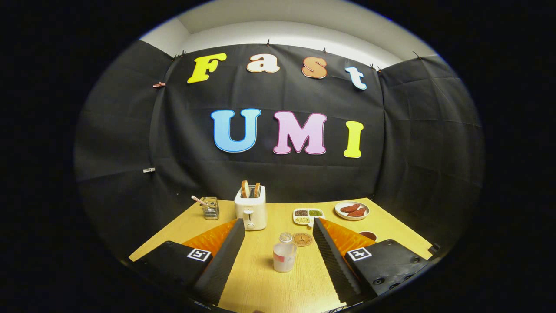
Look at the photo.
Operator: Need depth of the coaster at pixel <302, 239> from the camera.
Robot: The coaster at pixel <302, 239> lies at roughly 46.7 centimeters from the camera.
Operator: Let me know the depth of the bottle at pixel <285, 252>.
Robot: The range from the camera to the bottle at pixel <285, 252> is 27.5 centimeters.
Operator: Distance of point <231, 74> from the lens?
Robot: Seen from the camera, point <231, 74> lies at a depth of 73.9 centimeters.
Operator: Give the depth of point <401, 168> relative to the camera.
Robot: The picture puts point <401, 168> at a depth of 83.9 centimeters.
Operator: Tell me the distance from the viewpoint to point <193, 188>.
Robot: Relative to the camera, point <193, 188> sits at a depth of 80.8 centimeters.
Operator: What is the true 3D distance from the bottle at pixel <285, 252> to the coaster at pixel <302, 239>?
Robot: From the bottle at pixel <285, 252> to the coaster at pixel <302, 239> it is 22.6 centimeters.
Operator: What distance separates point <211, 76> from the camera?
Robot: Point <211, 76> has a depth from the camera of 71.6 centimeters.
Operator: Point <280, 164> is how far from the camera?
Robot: The camera's distance to point <280, 164> comes out to 88.8 centimeters.
